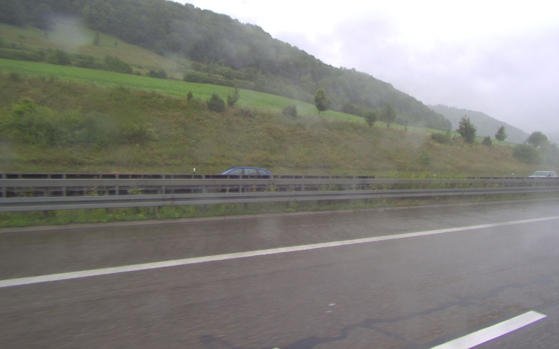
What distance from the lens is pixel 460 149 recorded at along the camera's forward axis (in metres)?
62.7

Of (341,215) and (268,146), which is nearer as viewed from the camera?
(341,215)

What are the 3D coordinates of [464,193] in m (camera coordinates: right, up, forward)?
(9.26, -0.94, 16.60)

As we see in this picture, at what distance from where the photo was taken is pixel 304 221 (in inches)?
475

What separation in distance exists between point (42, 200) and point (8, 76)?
132 ft

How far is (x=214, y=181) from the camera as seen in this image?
10.6 metres

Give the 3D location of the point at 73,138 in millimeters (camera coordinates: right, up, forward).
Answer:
(-17988, 3061, 30923)

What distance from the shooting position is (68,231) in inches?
349

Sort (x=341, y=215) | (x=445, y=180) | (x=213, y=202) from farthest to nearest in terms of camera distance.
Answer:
1. (x=445, y=180)
2. (x=341, y=215)
3. (x=213, y=202)

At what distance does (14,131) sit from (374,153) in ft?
131

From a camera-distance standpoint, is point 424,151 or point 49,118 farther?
point 424,151

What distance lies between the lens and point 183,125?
39830mm

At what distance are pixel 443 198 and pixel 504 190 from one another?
645cm

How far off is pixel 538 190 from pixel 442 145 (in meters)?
44.1

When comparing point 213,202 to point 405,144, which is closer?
point 213,202

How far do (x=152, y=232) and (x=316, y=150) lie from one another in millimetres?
34498

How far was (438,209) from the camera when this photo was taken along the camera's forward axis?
15.4 m

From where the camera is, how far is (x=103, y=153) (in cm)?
3007

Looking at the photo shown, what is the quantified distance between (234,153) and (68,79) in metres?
23.0

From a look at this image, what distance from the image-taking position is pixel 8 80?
123ft

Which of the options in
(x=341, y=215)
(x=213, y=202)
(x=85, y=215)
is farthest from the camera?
(x=341, y=215)

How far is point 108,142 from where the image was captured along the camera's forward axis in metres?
31.9

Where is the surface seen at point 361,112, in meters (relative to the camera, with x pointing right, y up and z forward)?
(14.83, 10.79, 60.66)
